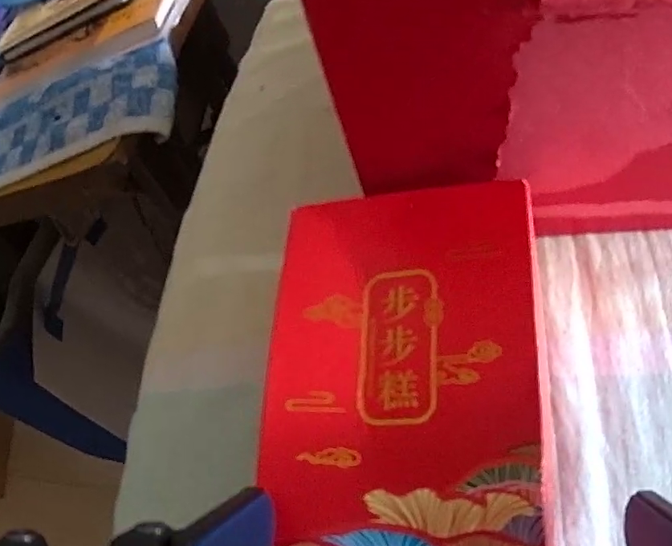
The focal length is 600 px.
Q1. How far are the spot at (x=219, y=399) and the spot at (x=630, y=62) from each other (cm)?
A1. about 18.8 cm

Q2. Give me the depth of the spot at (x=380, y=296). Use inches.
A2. about 7.4 in

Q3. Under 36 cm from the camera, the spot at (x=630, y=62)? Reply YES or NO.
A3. YES

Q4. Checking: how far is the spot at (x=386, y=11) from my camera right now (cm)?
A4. about 14.3 cm

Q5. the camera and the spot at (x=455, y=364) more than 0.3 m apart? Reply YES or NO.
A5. NO

